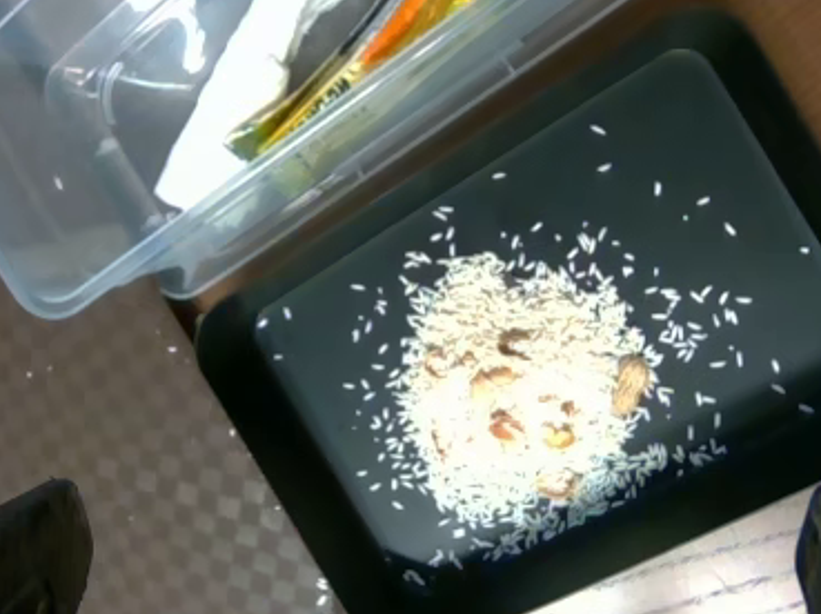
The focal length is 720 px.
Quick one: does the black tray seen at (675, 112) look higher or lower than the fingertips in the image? The black tray seen at (675, 112) is higher in the image.
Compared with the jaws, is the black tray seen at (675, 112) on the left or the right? Should be right.
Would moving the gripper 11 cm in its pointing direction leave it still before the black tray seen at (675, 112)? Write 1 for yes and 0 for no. 1
